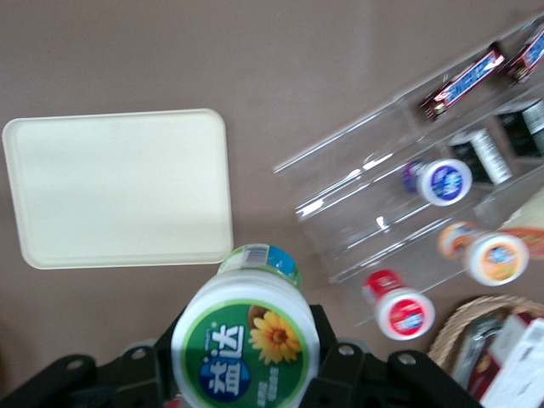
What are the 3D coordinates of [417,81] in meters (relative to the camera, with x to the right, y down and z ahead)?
(0.234, -0.204, 0.537)

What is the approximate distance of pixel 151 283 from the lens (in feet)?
1.964

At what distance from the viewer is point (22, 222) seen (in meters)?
0.586

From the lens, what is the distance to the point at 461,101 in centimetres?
53.6

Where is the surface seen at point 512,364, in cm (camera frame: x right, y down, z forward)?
(36.9, 24.9, 50.5)

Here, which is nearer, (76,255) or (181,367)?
(181,367)

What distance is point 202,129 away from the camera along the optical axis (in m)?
0.554

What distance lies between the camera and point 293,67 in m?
0.538

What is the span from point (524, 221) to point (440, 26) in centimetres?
33.7

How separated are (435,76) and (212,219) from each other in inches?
17.48

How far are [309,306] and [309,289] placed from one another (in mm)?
473

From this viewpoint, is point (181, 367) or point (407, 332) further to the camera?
point (407, 332)

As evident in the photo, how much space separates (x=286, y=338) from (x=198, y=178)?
0.478 m

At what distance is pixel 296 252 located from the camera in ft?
1.922

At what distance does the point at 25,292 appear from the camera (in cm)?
60.7

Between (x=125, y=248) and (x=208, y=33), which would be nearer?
(x=208, y=33)

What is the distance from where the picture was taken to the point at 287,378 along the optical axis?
0.392 ft
